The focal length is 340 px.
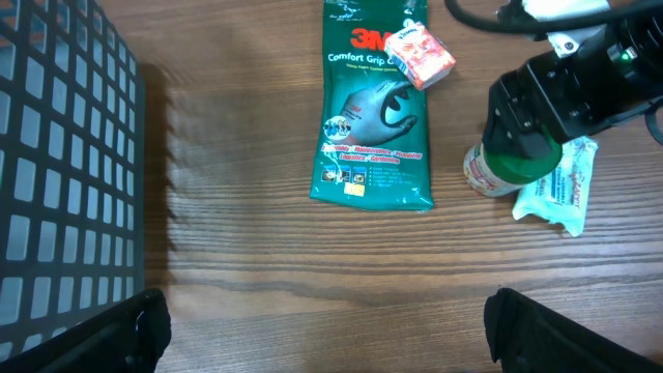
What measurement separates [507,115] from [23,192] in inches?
13.21

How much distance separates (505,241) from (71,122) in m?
0.433

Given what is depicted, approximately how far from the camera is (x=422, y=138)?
0.396m

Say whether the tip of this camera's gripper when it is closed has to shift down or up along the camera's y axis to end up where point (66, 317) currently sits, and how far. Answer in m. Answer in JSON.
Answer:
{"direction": "down", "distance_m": 0.057}

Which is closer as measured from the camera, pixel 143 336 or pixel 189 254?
pixel 143 336

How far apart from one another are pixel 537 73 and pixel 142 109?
0.412 m

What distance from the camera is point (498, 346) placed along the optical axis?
3.66 inches

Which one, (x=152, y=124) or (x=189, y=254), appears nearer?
(x=189, y=254)

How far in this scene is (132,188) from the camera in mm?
353

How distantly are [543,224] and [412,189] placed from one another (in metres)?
0.159

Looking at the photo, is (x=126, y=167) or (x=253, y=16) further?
(x=253, y=16)

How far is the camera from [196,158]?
411mm

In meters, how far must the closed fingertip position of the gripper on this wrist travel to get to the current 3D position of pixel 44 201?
0.228

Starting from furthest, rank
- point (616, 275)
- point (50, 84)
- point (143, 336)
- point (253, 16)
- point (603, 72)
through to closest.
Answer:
point (253, 16) > point (616, 275) > point (50, 84) > point (603, 72) > point (143, 336)

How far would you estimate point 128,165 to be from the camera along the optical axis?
1.144 feet

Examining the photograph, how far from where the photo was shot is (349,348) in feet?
1.171

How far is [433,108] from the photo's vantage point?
1.388ft

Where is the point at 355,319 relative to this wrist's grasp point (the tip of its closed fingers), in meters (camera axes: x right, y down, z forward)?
(0.026, 0.110, 0.268)

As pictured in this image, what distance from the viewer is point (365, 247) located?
0.382 metres

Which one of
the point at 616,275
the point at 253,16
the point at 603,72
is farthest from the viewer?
the point at 253,16

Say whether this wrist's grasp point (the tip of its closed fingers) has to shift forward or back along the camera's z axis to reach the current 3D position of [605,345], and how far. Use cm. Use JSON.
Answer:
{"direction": "back", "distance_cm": 3.3}

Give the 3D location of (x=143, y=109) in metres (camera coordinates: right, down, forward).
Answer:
(-0.232, -0.095, 0.409)

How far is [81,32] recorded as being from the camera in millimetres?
286

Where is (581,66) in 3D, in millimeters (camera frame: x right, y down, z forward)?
(167, -81, 223)

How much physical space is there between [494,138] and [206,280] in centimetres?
33.3

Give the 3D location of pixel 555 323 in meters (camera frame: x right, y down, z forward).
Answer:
(0.048, 0.029, 0.072)

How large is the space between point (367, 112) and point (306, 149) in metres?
0.086
